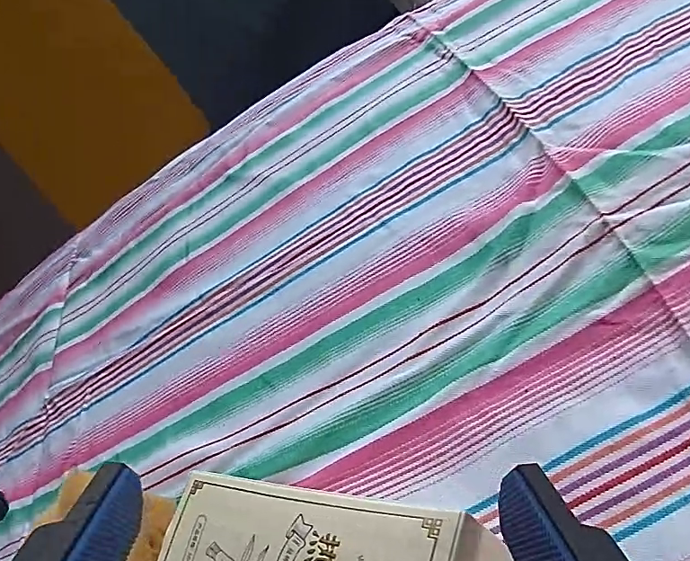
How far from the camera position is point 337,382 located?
0.750 feet

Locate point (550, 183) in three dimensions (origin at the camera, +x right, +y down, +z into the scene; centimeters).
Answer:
(9.0, -4.3, 22.9)

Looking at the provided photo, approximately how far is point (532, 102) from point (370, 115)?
0.108 meters

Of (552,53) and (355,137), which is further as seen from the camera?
(355,137)

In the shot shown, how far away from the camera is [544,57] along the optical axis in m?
0.281

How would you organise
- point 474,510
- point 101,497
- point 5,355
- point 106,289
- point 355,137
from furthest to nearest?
point 5,355, point 106,289, point 355,137, point 474,510, point 101,497

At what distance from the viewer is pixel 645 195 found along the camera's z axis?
0.198 metres

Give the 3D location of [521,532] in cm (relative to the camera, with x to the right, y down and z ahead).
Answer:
(3.6, 5.0, 9.9)

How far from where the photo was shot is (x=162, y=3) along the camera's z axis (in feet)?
2.692

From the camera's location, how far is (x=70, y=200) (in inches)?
40.48

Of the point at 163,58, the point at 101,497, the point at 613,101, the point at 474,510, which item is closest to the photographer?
the point at 101,497

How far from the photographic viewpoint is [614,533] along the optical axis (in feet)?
0.450

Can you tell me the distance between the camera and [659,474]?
0.140 meters

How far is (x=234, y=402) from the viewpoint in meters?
0.255

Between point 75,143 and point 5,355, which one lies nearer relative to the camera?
point 5,355

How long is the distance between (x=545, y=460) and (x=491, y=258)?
9.0 centimetres

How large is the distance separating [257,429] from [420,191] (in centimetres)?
13.9

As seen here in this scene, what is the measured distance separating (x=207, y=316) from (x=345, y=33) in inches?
28.73

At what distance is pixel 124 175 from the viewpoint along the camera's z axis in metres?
1.006

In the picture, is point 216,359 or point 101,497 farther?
point 216,359

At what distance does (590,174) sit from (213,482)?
0.192 meters

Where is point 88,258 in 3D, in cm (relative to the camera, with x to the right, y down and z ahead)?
(-22.3, -2.2, 44.6)

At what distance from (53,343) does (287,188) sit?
0.764 ft
